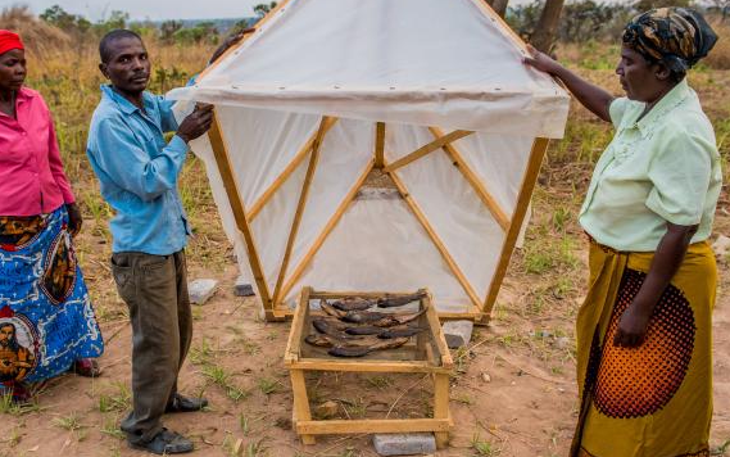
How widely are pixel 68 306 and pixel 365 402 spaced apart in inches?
64.9

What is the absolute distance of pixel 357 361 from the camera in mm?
2735

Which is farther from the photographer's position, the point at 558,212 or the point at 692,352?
the point at 558,212

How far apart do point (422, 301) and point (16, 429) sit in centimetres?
215

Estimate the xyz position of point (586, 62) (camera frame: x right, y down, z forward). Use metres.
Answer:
(4.94, -3.70, 13.40)

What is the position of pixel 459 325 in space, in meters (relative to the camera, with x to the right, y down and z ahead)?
(0.58, 0.59, 3.67)

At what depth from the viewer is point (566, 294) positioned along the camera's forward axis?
4.23 metres

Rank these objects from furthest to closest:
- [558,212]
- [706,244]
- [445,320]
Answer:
[558,212]
[445,320]
[706,244]

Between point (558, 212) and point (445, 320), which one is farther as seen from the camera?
point (558, 212)

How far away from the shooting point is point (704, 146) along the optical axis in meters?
1.83

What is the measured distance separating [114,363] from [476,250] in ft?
7.39

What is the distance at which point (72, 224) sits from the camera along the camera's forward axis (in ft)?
10.5

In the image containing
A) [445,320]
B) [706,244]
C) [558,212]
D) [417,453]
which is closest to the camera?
[706,244]

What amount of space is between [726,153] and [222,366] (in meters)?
5.51

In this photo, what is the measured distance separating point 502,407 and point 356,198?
5.23 ft

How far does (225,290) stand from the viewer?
168 inches

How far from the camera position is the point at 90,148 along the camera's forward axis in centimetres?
224

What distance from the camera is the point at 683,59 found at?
6.09 feet

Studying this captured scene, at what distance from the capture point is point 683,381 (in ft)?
6.89

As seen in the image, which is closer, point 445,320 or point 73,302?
point 73,302

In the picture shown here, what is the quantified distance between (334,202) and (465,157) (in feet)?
3.03

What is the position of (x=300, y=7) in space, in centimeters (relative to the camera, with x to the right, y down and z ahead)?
(-28, -98, 263)

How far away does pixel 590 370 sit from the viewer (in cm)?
230
